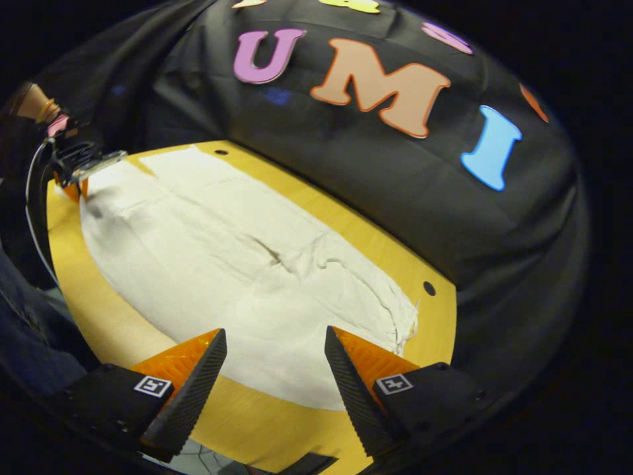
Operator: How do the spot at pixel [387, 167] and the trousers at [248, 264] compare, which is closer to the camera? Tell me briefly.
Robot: The trousers at [248, 264], it seems.
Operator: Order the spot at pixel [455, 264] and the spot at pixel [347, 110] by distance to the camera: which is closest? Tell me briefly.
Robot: The spot at pixel [347, 110].
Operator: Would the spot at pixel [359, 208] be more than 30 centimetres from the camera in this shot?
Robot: Yes.
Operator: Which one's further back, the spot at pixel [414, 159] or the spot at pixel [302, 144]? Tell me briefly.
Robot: Looks like the spot at pixel [302, 144].
